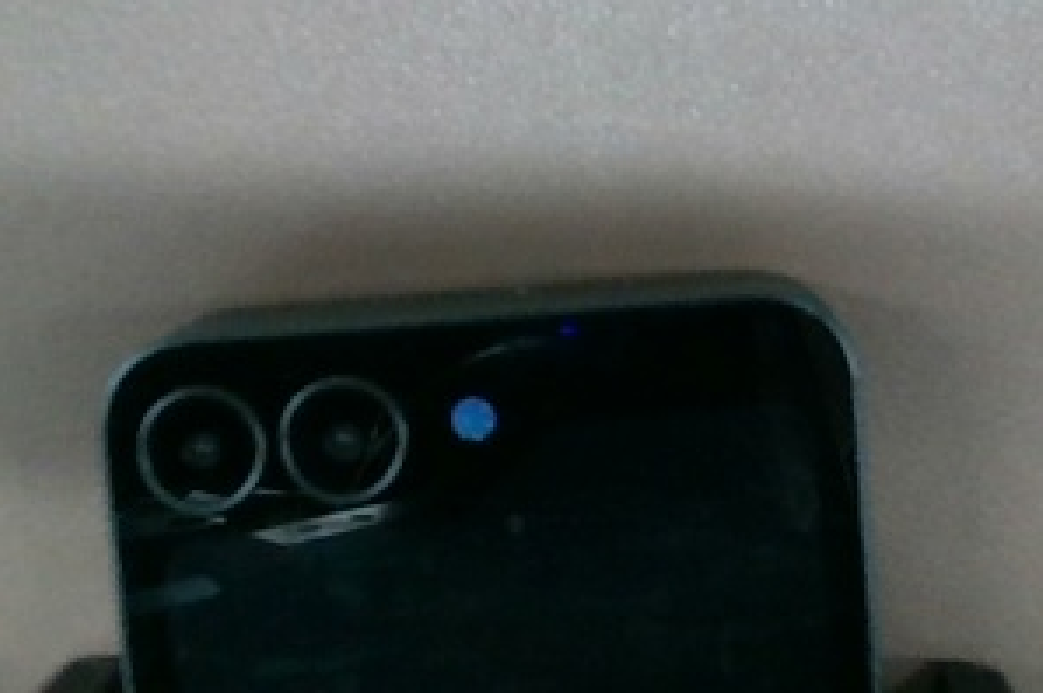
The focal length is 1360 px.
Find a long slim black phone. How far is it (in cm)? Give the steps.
Pixel: (498, 659)
Endpoints: (131, 689), (868, 636)
Span in the image = √((868 - 131)² + (689 - 636)²) = 739 px
Actual span ≈ 6.8 cm
Depth = focal length × actual span / span in the image = 1360 × 6.8 / 739 = 12.5 cm
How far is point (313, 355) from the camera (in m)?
0.123
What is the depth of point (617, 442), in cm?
12.4
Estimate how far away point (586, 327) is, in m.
0.123
